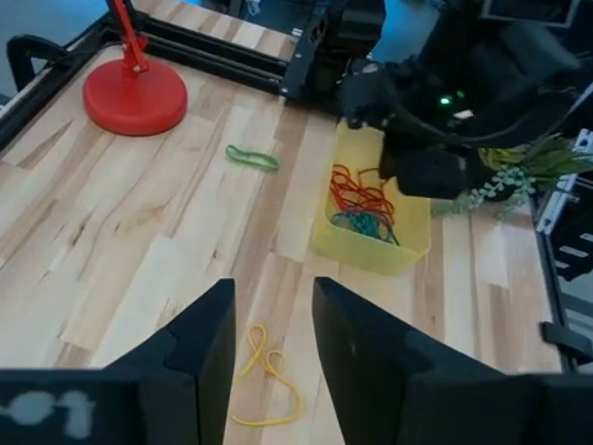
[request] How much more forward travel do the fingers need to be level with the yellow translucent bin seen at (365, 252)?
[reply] 34.0cm.
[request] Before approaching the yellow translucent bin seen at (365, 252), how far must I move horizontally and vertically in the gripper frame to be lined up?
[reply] 13.4cm to the right; 13.6cm down.
